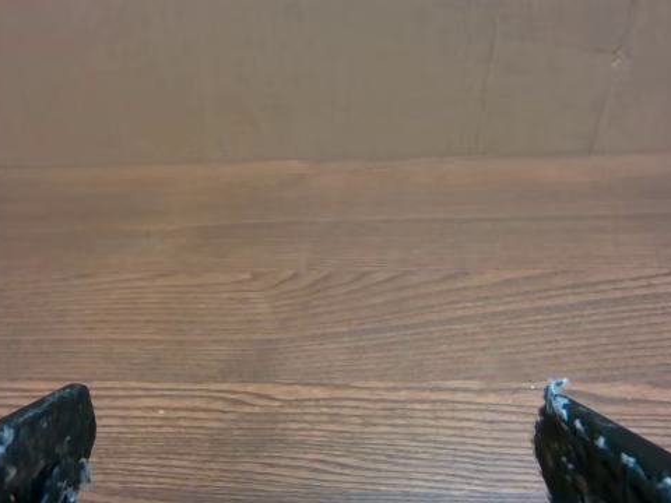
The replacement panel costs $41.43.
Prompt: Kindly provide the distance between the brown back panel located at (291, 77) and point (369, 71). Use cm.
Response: 9.6 centimeters.

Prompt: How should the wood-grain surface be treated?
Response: Avoid dragging the gripper tips across it, so it doesn't get scratched.

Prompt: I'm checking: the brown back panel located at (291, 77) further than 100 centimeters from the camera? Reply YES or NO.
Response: NO.

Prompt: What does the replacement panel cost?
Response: $41.43

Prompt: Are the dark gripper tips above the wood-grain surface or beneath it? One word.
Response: Above

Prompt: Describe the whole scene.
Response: A brown wood-grain surface fills most of the view, with a plain brownish panel along the top. Two dark, worn-looking gripper tips with pale specks show at the lower corners. Nothing is lying on the surface between them.

